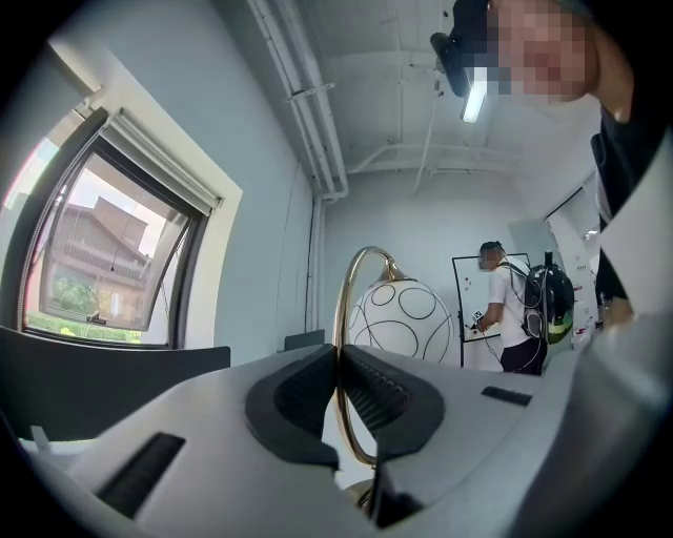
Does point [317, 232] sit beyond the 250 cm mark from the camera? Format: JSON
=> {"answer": false}
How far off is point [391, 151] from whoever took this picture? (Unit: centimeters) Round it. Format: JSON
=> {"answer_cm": 193}
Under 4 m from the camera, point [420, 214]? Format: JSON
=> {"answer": true}
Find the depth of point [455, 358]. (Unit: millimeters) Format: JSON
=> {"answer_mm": 1369}
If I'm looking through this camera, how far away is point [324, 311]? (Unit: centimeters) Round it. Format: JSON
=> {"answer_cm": 186}
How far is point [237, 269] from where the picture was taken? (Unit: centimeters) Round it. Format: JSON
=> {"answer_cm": 70}
